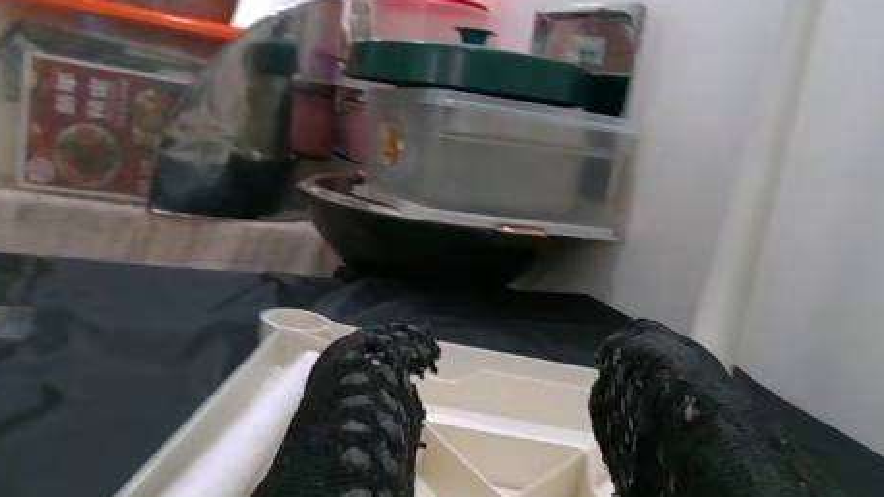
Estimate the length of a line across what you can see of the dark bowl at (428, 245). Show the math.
Actual span ≈ 25.2 cm
Edges: (312, 208), (520, 274)
Apparent span = √((520 - 312)² + (274 - 208)²) = 218 px
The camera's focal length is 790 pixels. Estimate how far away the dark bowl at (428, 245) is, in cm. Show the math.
Depth = focal length · actual span / apparent span = 790 · 25.2 / 218 = 91.3 cm
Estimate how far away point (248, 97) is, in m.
1.097
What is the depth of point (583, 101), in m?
0.892
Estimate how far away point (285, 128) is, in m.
1.145
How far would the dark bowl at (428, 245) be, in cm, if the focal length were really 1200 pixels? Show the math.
Depth = focal length · actual span / apparent span = 1200 · 25.2 / 218 = 138.7 cm
